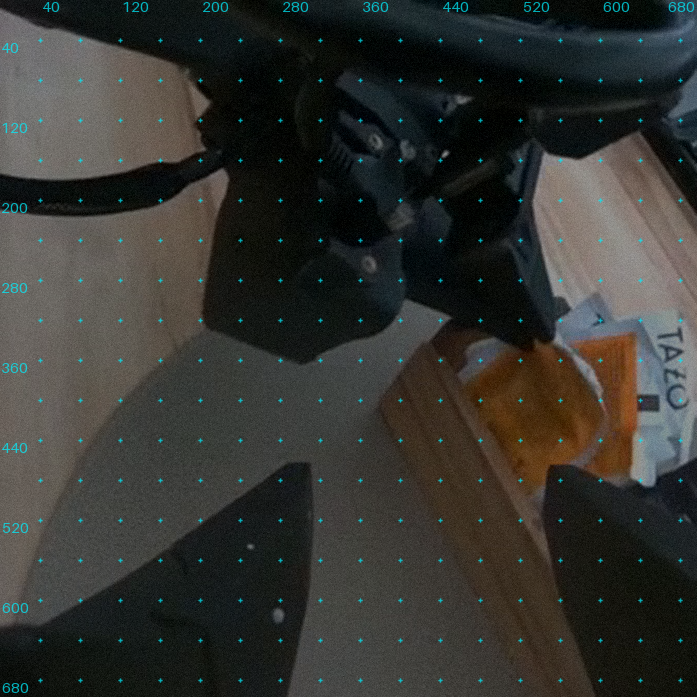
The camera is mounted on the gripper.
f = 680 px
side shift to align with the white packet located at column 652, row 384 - 9.7 centimetres right
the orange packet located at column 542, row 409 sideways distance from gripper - 5.3 centimetres right
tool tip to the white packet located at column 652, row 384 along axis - 14.9 centimetres
